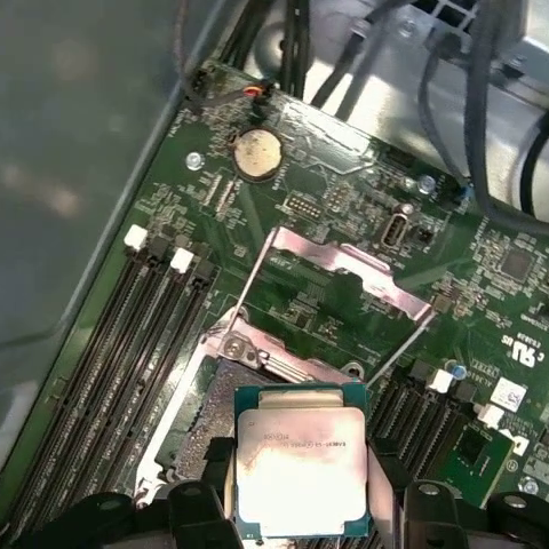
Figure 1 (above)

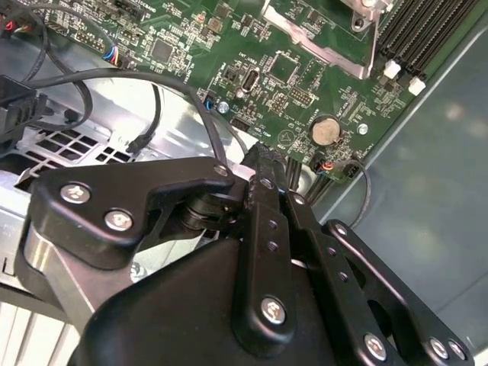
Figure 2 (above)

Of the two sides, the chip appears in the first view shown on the right.
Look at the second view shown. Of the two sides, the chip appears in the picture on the left.
